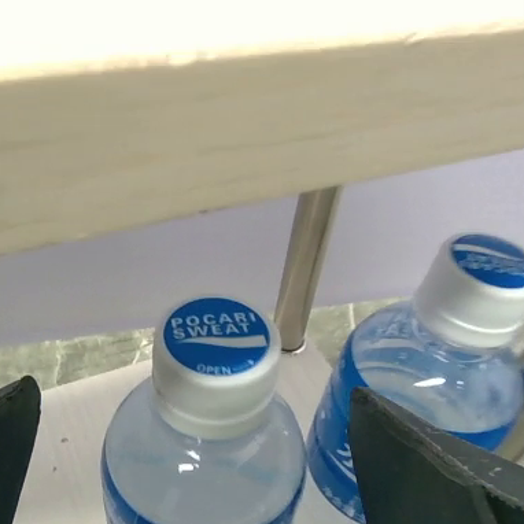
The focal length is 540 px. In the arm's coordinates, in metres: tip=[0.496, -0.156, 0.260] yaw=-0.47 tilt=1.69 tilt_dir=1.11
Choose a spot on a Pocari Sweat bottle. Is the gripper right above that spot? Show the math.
Pocari Sweat bottle: at (205, 469)
Going straight down, the gripper lands at: (192, 396)
Gap right in the picture ≈ 0.005 m
Gap up in the picture ≈ -0.020 m
Picture right, in the arm's axes = (cos(yaw), sin(yaw)) = (cos(-0.47), sin(-0.47)) = (0.892, -0.453)
Picture up, in the arm's axes = (-sin(yaw), cos(yaw)) = (0.453, 0.892)
Move = gap right × picture right + gap up × picture up = 0.005 × (0.892, -0.453) + (-0.020) × (0.453, 0.892) = (-0.005, -0.020) m
New position = tip + move = (0.496, -0.156) + (-0.005, -0.020) = (0.491, -0.176) m
Length of the move = √((-0.005)² + (-0.020)²) = 0.021 m
Lined up (within 0.02 m)? 0.021 ≥ 0.02, so no
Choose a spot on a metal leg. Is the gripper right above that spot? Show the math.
Metal leg: at (314, 216)
Going straight down, the gripper lands at: (192, 396)
Gap right in the picture ≈ 0.066 m
Gap up in the picture ≈ 0.181 m
Picture right, in the arm's axes = (cos(yaw), sin(yaw)) = (cos(-0.47), sin(-0.47)) = (0.892, -0.453)
Picture up, in the arm's axes = (-sin(yaw), cos(yaw)) = (0.453, 0.892)
Move = gap right × picture right + gap up × picture up = 0.066 × (0.892, -0.453) + 0.181 × (0.453, 0.892) = (0.141, 0.132) m
New position = tip + move = (0.496, -0.156) + (0.141, 0.132) = (0.637, -0.024) m
Length of the move = √(0.141² + 0.132²) = 0.193 m
Lined up (within 0.02 m)? 0.193 ≥ 0.02, so no
